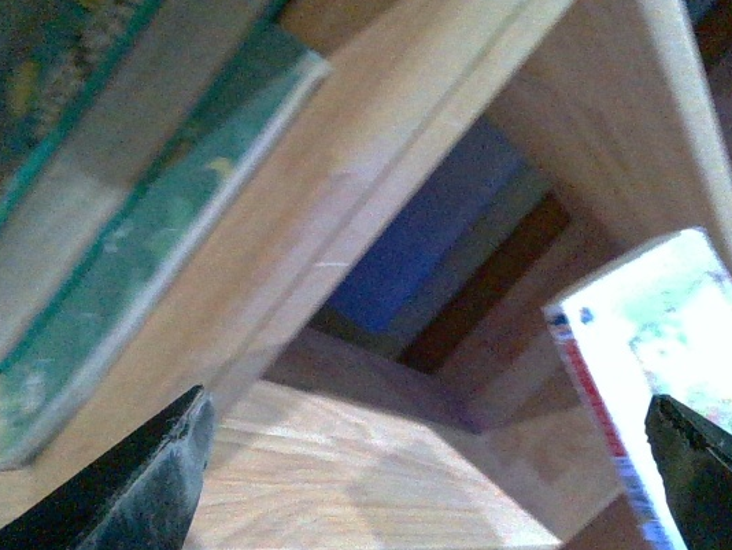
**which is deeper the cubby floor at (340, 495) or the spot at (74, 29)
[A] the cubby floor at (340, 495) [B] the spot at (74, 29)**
[A] the cubby floor at (340, 495)

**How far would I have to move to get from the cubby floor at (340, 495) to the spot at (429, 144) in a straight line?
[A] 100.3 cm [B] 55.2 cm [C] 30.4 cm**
[C] 30.4 cm

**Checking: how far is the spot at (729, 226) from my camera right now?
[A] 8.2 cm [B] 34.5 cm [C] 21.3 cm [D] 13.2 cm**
[B] 34.5 cm

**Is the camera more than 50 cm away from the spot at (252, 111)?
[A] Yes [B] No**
[B] No

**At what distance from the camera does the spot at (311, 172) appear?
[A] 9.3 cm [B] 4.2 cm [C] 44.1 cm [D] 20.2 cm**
[D] 20.2 cm

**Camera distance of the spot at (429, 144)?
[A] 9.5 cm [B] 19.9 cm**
[B] 19.9 cm

